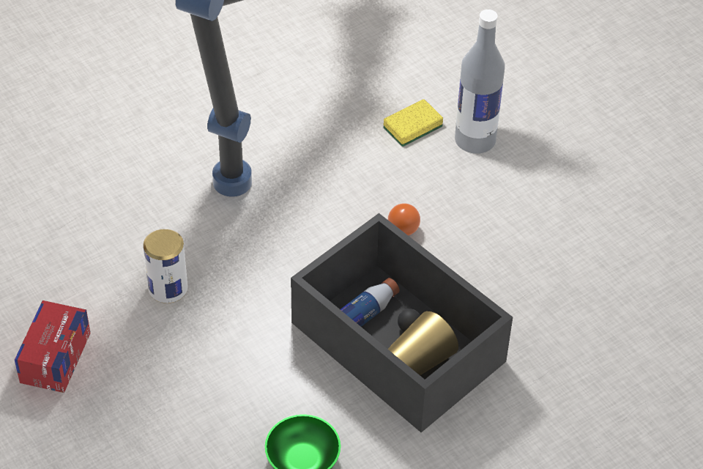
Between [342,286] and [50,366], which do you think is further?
[342,286]

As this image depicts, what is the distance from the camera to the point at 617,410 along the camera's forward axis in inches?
104.00

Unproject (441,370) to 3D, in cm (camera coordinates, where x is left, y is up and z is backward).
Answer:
(-13.8, -20.9, -254.0)

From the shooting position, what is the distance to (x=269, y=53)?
316.0 centimetres

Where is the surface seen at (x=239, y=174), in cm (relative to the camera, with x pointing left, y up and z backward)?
(19.6, 10.6, -290.3)

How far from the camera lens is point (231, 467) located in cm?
256.0

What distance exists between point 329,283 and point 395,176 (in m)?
0.315

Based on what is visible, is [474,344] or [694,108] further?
[694,108]

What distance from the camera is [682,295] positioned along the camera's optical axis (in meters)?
2.795

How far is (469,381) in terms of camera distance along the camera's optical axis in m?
2.633

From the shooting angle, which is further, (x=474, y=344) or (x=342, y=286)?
(x=342, y=286)

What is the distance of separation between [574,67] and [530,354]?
690 mm

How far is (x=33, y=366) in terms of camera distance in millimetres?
2607

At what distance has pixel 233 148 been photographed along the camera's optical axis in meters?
2.845

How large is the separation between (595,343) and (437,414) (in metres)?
0.309

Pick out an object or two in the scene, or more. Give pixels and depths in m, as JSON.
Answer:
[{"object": "sponge", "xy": [413, 122], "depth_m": 3.014}]

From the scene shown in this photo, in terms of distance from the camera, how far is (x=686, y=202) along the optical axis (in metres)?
2.932

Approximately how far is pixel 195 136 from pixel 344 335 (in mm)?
586
